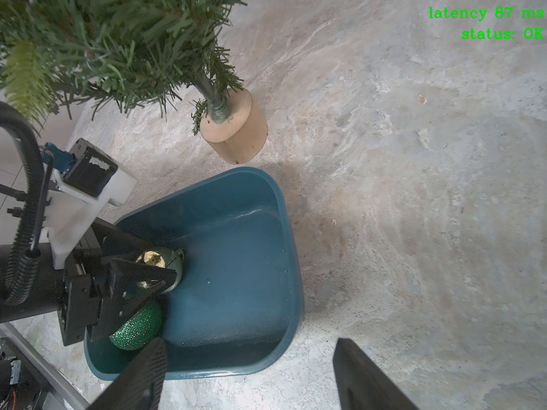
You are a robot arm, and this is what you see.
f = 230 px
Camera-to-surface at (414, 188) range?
227 millimeters
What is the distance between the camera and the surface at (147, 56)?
128 millimeters
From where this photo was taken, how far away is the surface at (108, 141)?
488 millimeters
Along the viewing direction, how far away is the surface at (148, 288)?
242 millimeters
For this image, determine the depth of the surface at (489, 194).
207 millimeters
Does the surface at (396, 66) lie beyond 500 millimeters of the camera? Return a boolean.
false
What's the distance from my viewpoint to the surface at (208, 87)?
237 millimeters
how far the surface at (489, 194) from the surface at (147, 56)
267 millimeters
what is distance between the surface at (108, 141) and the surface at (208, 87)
396 millimeters
